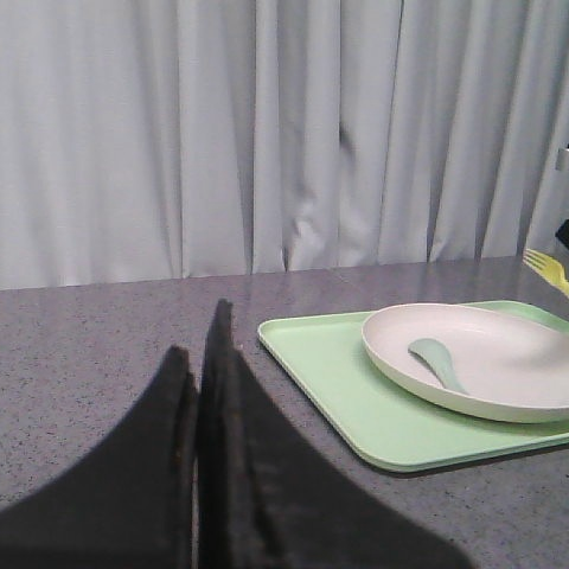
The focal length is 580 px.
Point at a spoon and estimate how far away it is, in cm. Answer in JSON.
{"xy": [428, 349], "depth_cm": 59.3}
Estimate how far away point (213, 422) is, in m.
0.10
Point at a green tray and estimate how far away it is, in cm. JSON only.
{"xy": [402, 433], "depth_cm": 48.1}
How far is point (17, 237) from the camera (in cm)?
76.7
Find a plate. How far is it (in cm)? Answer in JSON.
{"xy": [520, 370], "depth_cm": 58.7}
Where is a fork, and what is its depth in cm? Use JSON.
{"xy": [538, 261], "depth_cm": 65.9}
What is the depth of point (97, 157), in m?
0.76
